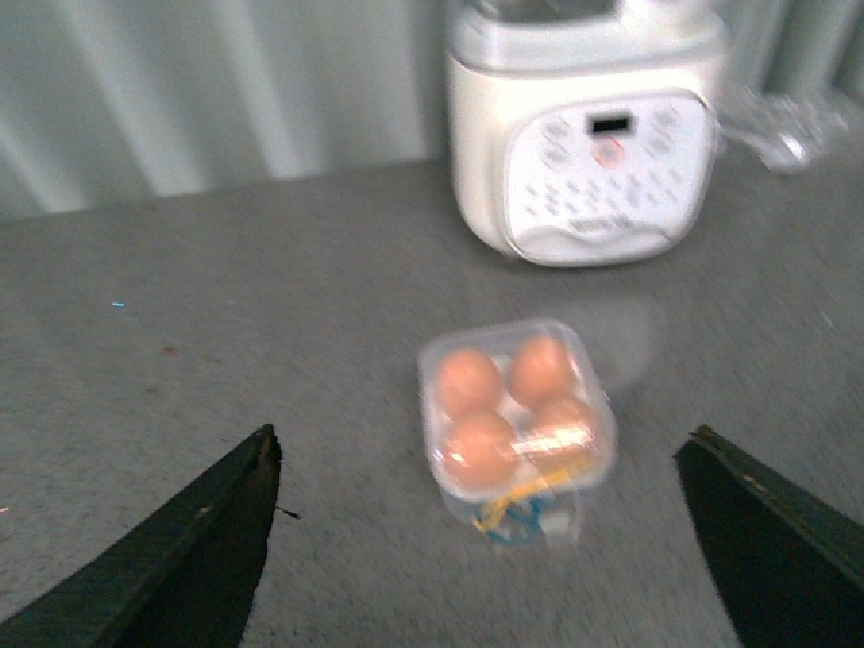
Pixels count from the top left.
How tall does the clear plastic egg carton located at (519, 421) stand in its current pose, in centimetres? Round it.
6
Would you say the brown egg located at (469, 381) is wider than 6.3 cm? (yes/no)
no
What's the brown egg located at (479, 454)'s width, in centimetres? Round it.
4
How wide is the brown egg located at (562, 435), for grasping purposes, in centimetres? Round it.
3
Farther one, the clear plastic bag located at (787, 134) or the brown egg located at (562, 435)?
clear plastic bag
